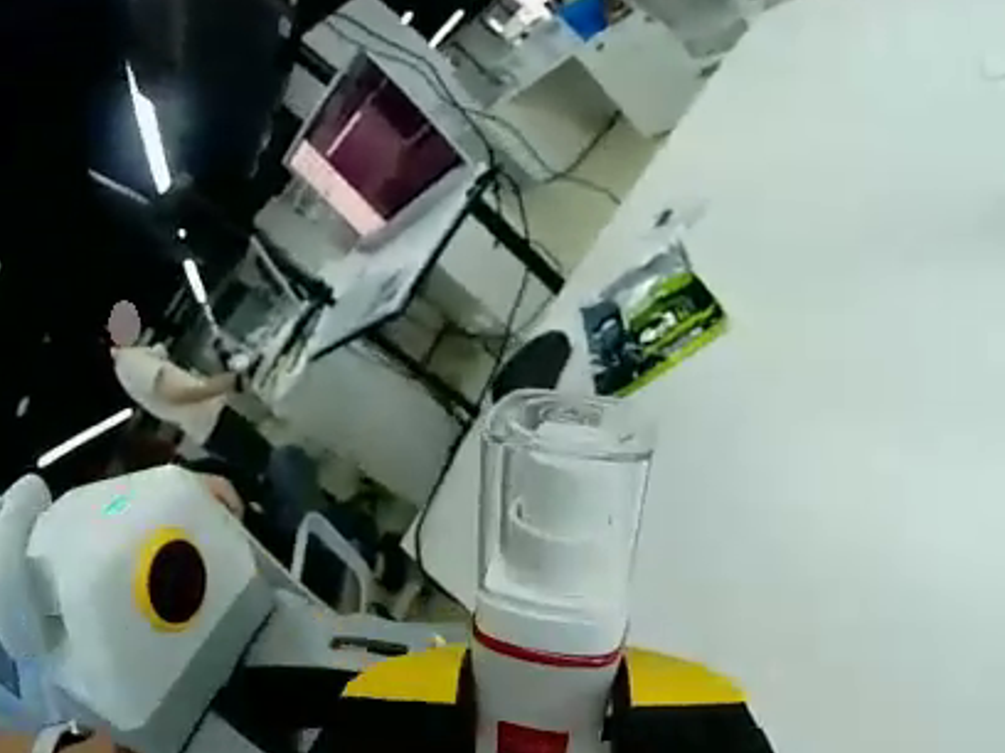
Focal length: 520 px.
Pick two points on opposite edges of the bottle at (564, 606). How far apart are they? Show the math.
Real size ≈ 2.6 cm
Opposite edges: (479, 596), (626, 614)
Size in pixels = √((626 - 479)² + (614 - 596)²) = 148 px
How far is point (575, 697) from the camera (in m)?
0.090
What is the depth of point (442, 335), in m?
2.663
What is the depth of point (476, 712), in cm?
9.6
